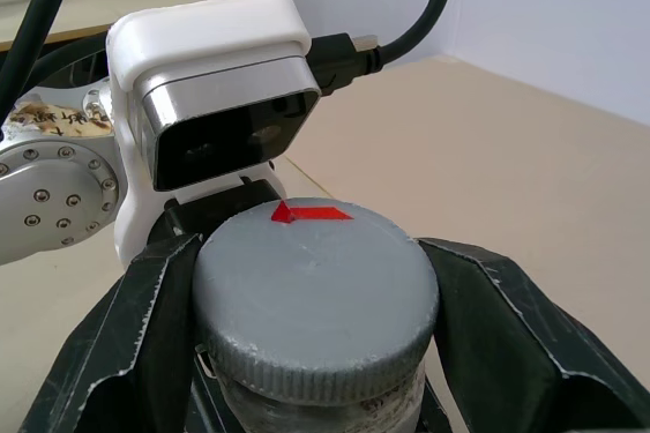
Q1. gripper aperture needed for the lid?
a: 0.045m b: 0.026m
A1. a

Q2. How far from the camera would you say the lid is?
a: 0.085m b: 0.039m
A2. a

